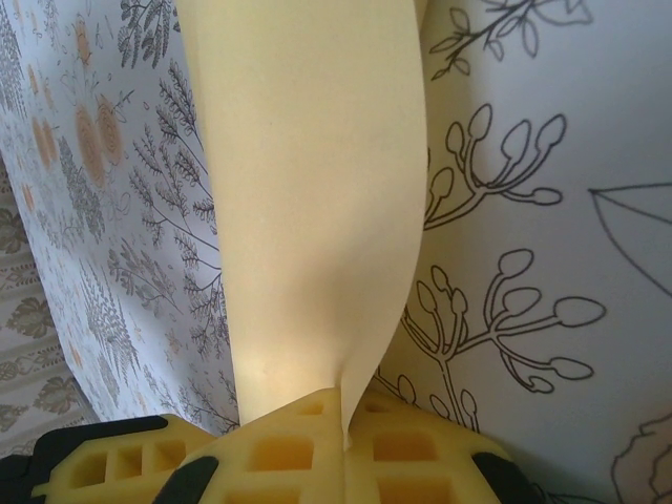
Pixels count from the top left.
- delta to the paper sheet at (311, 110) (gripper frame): left by 0.2 inches, up by 2.5 inches and forward by 0.3 inches
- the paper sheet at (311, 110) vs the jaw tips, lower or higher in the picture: higher
